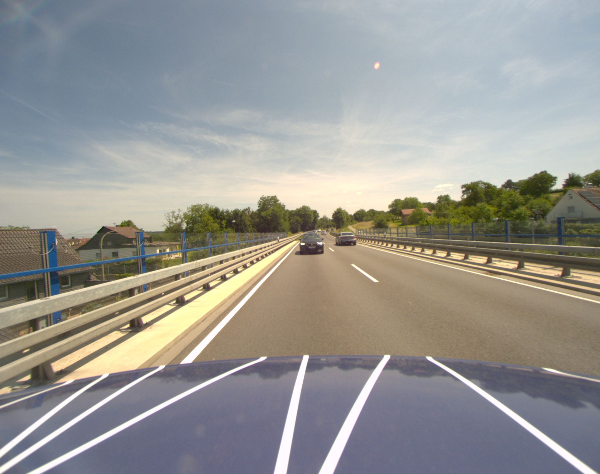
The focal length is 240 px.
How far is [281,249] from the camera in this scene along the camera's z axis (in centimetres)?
2222

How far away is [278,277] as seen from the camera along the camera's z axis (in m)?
9.12

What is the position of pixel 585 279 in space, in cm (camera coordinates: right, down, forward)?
(752, 110, 609)

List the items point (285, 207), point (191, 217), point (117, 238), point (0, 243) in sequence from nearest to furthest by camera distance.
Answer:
point (0, 243)
point (117, 238)
point (285, 207)
point (191, 217)

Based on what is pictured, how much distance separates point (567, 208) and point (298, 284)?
2424 inches

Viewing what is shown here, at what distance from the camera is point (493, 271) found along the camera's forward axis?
7.87 meters

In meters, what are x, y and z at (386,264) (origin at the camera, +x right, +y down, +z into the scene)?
(4.02, 1.28, 11.03)

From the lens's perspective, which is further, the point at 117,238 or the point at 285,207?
the point at 285,207

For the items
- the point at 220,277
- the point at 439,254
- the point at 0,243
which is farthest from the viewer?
the point at 0,243

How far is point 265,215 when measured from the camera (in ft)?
206

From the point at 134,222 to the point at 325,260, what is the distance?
3381 inches

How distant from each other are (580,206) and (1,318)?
236 ft

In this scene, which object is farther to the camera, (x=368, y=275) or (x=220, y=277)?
(x=368, y=275)

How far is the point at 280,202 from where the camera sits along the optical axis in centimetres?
6859

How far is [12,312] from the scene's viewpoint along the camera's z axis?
45.5 feet

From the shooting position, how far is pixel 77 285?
20.0 metres

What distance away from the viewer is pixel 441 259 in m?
11.4

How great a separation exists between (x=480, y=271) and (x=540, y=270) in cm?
156

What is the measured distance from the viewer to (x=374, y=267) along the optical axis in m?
10.5

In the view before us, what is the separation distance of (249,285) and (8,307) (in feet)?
62.7

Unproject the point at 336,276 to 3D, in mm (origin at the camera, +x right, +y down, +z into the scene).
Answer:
(1330, 1430, 8740)

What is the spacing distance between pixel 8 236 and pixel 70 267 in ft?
15.9

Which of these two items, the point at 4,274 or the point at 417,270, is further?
the point at 4,274
